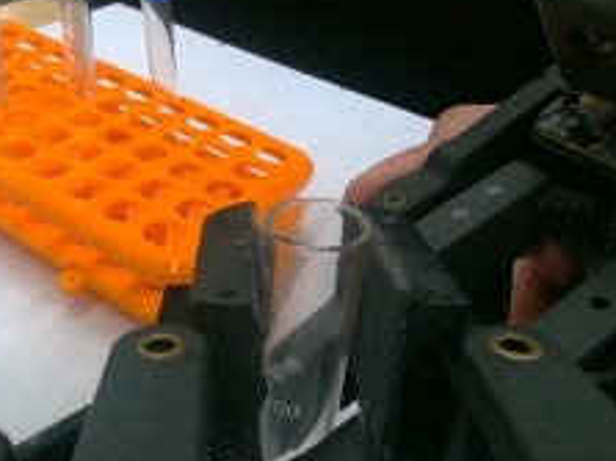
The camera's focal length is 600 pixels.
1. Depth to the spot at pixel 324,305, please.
Depth: 9.0 centimeters.
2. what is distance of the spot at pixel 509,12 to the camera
It's about 97.9 centimeters away.
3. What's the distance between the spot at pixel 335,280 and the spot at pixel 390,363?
Around 1.5 centimeters.
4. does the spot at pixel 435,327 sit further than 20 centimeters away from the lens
No
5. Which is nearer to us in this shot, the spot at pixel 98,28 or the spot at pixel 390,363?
The spot at pixel 390,363 is closest.
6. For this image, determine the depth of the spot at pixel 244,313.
I'd say 7.8 centimeters.
